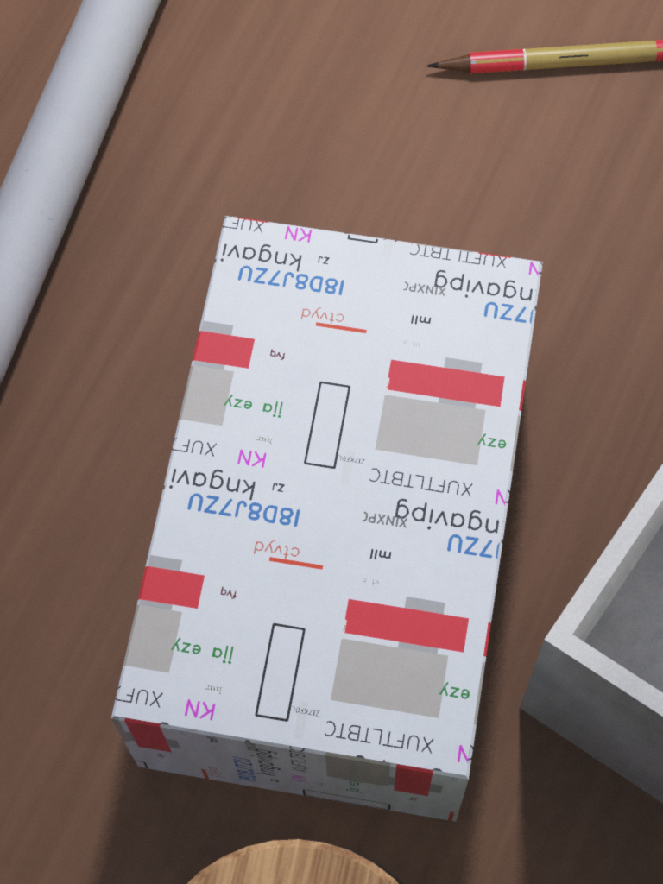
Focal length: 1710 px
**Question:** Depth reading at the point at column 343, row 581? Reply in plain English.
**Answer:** The z-distance from the camera to the point at column 343, row 581 is 46.9 centimeters.

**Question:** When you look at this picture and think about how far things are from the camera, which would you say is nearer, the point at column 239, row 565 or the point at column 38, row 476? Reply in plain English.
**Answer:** Between the point at column 239, row 565 and the point at column 38, row 476, the one that comes first in depth is the point at column 239, row 565.

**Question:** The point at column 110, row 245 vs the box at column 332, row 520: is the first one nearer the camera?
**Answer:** Nope

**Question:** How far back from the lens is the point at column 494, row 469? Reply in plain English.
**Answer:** As far as I can tell, the point at column 494, row 469 is 48.1 centimeters from the camera.

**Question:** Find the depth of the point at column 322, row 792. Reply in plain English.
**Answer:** From the lens, the point at column 322, row 792 is about 49.9 centimeters away.

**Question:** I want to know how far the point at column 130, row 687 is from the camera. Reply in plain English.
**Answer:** The point at column 130, row 687 is at a depth of 45.8 centimeters.

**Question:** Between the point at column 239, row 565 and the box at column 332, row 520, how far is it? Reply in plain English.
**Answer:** Straight-line distance, the box at column 332, row 520 to the point at column 239, row 565: 2.9 centimeters.

